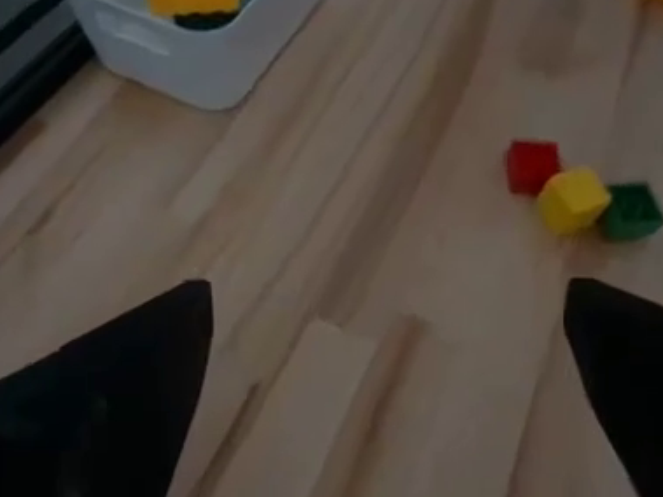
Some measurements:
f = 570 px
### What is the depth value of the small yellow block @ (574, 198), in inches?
14.3

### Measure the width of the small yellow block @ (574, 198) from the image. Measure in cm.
4.3

